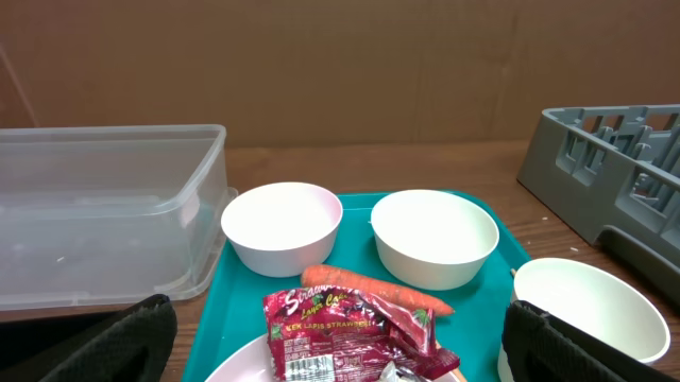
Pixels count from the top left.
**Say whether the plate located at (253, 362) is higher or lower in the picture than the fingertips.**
The plate located at (253, 362) is lower in the picture.

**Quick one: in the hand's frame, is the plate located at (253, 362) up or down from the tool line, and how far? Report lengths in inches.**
The up/down move of the end effector in its own frame that lines it up with the plate located at (253, 362) is 5.6 inches down.

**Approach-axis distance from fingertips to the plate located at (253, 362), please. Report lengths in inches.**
Roughly 3.7 inches ahead of the tips.

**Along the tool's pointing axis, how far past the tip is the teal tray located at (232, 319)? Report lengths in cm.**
14.3 centimeters from the fingertips.

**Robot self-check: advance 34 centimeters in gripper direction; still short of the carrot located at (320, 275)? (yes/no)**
No.

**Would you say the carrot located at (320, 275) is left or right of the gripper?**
Left!

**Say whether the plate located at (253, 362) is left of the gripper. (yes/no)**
Yes.

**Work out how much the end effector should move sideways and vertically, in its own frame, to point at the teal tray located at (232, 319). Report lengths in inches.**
Move the gripper 3.6 inches to the left and 6.1 inches down.

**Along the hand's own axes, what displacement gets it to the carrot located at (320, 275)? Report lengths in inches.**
Using the gripper's own axes, the move from the fingertips to the carrot located at (320, 275) is 0.7 inches to the left, 4.9 inches down and 6.6 inches forward.

